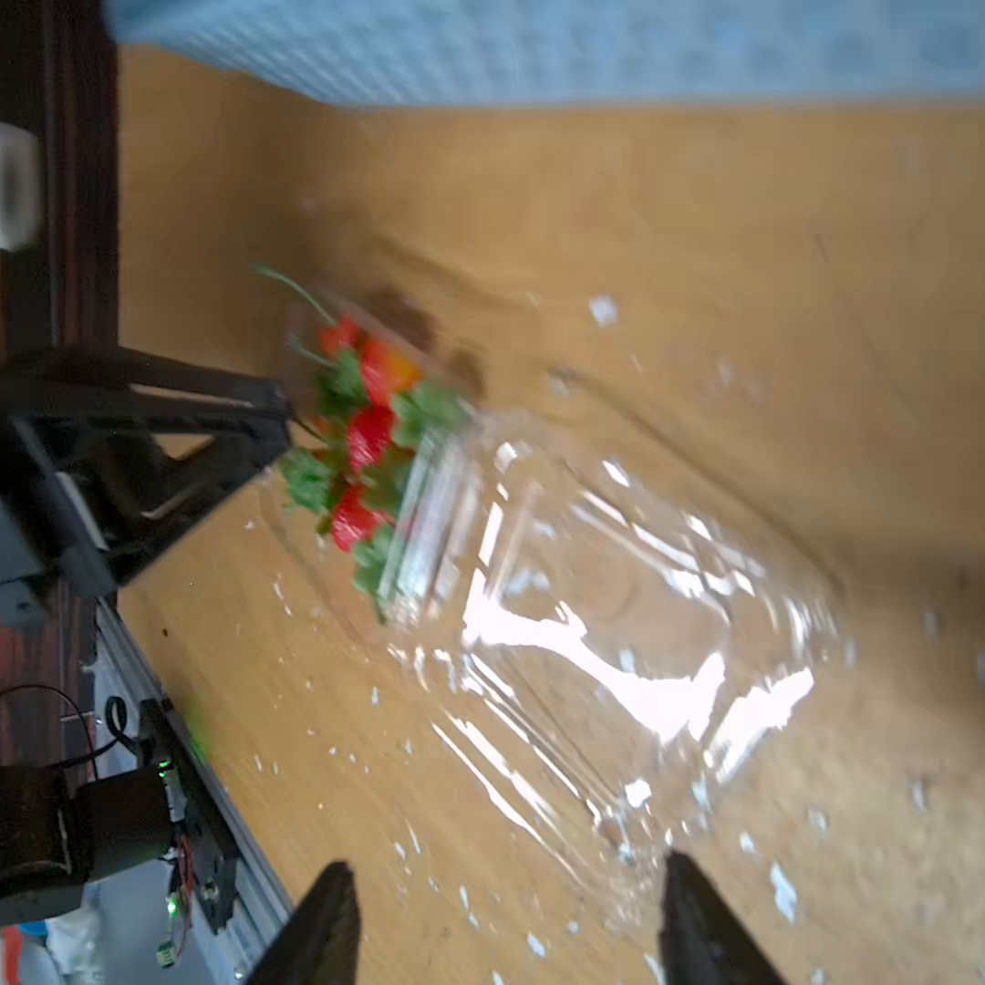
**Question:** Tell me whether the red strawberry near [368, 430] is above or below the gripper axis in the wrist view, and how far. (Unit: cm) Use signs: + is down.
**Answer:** -2.4

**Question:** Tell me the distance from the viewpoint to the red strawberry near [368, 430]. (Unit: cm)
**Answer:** 21.8

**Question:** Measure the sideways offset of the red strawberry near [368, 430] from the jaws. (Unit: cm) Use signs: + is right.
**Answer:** -4.3

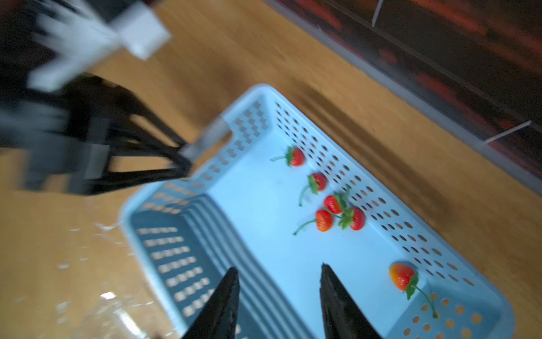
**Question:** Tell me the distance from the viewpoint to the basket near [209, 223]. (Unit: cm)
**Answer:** 26.9

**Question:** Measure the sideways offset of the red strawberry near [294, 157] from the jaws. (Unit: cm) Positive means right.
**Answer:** +3.0

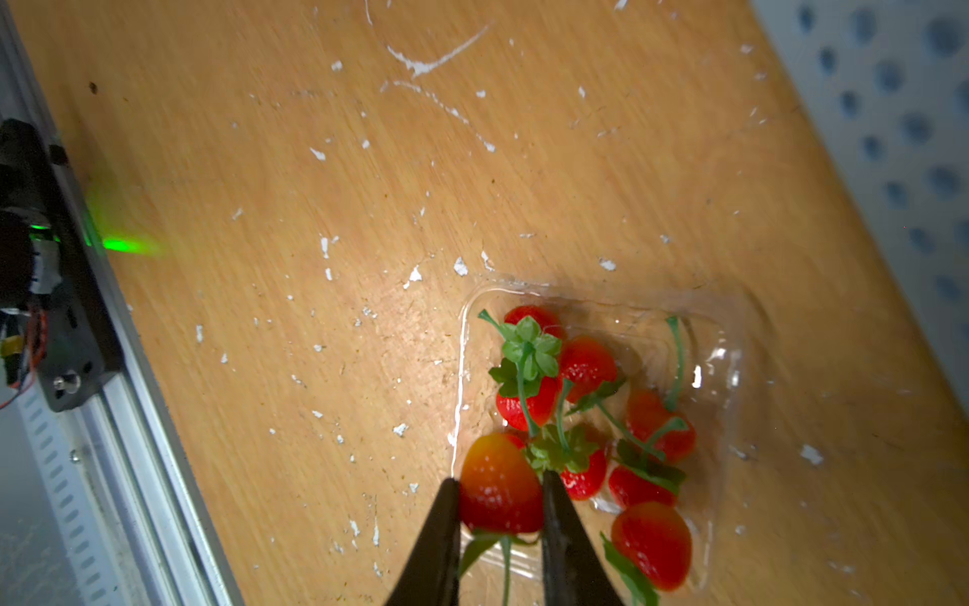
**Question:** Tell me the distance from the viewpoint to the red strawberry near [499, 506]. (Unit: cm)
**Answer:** 8.1

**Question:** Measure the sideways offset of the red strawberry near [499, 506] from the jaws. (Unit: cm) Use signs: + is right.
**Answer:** +0.3

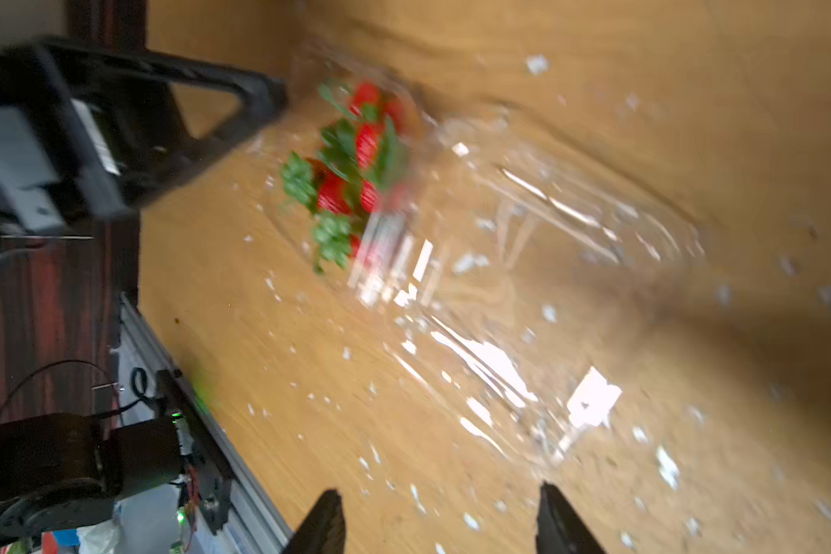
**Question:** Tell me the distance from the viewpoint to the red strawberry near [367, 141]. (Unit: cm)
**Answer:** 19.3

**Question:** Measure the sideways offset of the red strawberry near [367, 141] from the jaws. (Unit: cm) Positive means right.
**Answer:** -2.8

